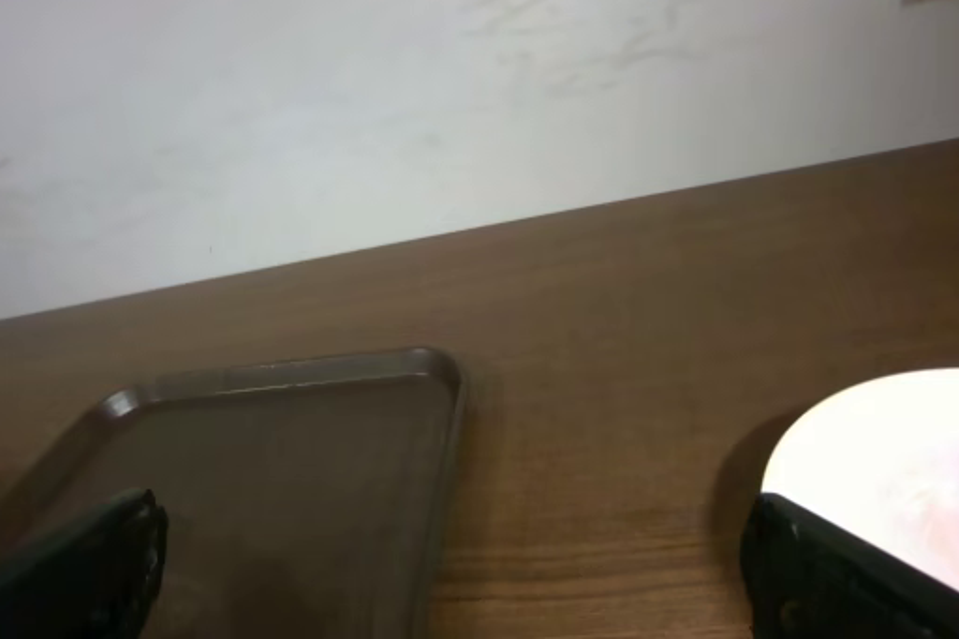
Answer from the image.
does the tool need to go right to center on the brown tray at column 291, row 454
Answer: nope
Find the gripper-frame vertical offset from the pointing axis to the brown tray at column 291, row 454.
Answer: down: 17.7 cm
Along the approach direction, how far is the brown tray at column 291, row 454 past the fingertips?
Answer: 23.5 cm
